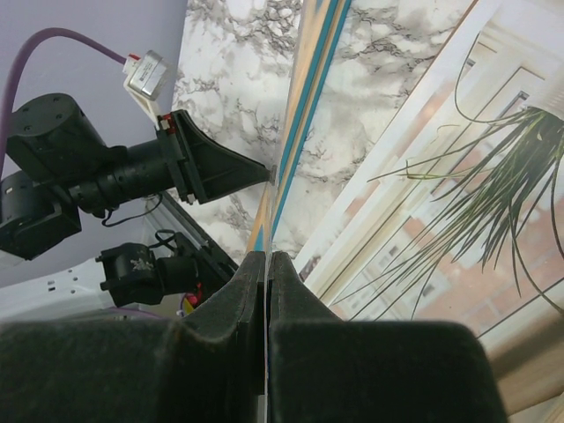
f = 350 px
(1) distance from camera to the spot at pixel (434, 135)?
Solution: roughly 26.8 centimetres
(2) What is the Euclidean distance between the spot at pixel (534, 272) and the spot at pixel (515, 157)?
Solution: roughly 7.6 centimetres
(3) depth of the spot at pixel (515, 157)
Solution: roughly 22.6 centimetres
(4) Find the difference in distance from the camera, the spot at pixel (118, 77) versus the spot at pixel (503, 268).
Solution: roughly 43.2 centimetres
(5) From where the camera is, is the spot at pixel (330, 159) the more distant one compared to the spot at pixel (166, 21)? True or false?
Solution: false
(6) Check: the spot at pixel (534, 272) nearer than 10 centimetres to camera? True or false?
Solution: false
